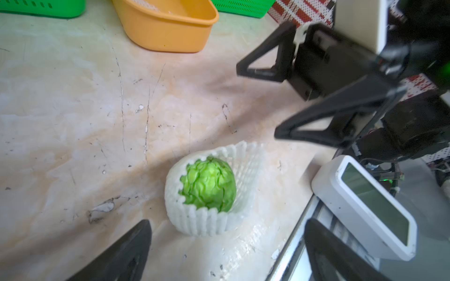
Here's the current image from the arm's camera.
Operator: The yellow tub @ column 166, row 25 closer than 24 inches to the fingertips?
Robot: yes
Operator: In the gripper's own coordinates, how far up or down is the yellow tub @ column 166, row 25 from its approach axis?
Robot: up: 4.8 inches
